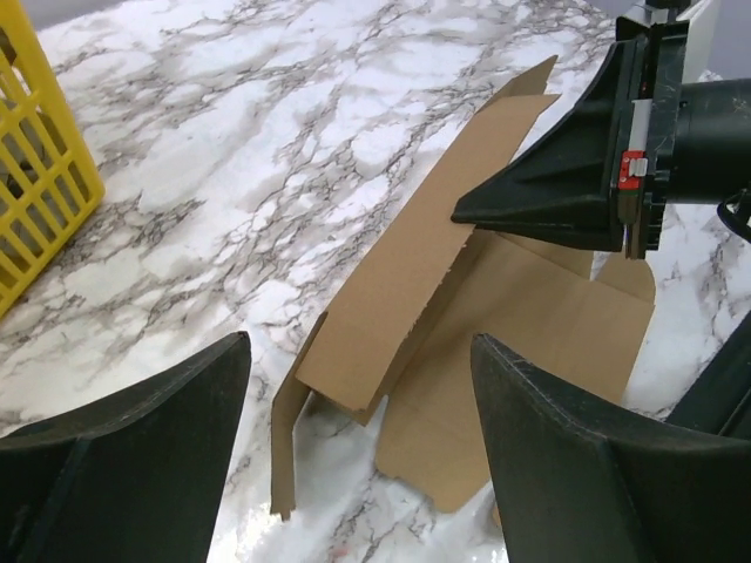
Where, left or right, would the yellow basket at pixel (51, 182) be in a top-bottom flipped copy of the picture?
left
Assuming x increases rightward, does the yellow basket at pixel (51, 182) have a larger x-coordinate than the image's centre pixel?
no
